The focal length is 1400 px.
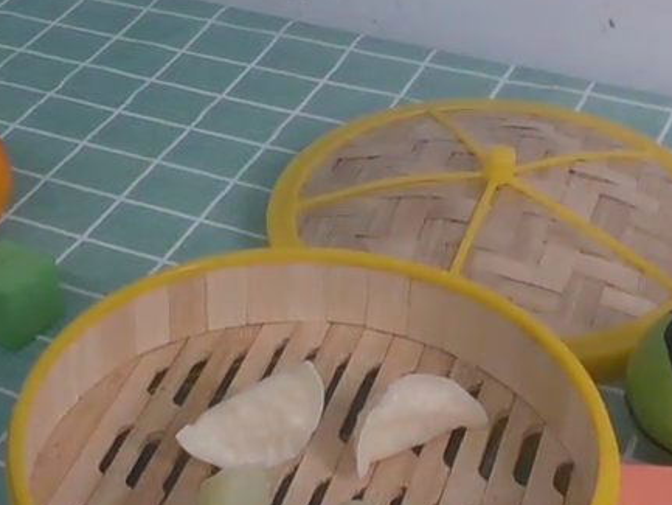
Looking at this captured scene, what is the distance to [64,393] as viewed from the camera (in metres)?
0.546

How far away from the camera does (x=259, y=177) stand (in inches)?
30.56

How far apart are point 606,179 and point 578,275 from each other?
7.8cm

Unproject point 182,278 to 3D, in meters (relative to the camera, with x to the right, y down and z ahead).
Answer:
(-0.064, 0.011, 0.591)

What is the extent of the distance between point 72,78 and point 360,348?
0.347m

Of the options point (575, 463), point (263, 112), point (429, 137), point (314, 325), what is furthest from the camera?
point (263, 112)

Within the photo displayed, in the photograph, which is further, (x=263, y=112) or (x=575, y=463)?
(x=263, y=112)

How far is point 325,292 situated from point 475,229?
101 millimetres

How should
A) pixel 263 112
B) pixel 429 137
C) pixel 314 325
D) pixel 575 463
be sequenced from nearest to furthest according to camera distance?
1. pixel 575 463
2. pixel 314 325
3. pixel 429 137
4. pixel 263 112

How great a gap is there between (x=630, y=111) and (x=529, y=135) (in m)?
0.112

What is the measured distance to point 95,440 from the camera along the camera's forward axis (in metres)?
0.555

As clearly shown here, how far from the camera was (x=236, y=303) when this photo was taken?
604 millimetres

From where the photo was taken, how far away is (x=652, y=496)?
0.538 metres

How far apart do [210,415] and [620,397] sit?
18.4 cm

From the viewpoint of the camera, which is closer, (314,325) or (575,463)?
(575,463)

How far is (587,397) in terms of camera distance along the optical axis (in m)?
0.538

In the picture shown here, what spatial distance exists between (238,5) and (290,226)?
30.4cm

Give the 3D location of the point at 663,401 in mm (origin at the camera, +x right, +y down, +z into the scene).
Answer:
(123, 57, 562)

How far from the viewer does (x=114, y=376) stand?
576mm

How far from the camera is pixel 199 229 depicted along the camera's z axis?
2.404 ft

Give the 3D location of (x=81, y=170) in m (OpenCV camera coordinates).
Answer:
(-0.142, -0.047, 0.781)

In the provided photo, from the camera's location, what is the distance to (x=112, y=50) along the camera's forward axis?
897 mm
